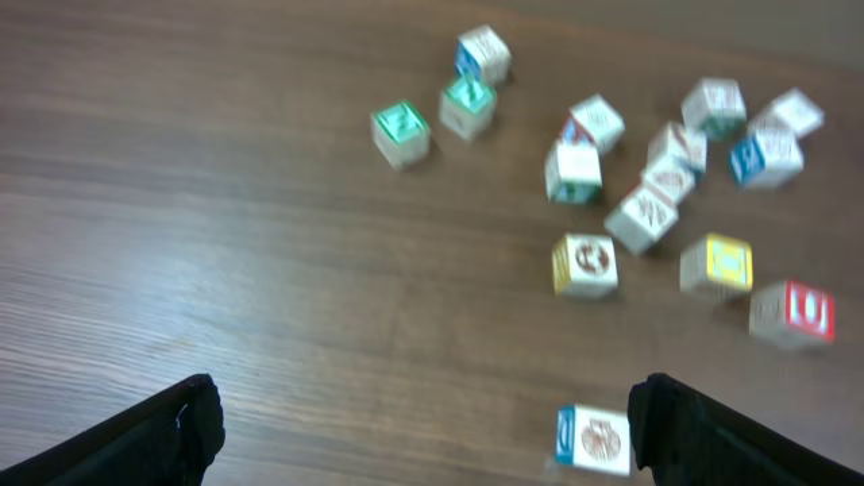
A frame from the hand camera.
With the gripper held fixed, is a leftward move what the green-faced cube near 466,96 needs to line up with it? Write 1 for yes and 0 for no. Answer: 1
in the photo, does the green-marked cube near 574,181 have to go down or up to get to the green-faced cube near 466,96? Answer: Up
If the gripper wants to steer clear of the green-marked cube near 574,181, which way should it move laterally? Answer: Left
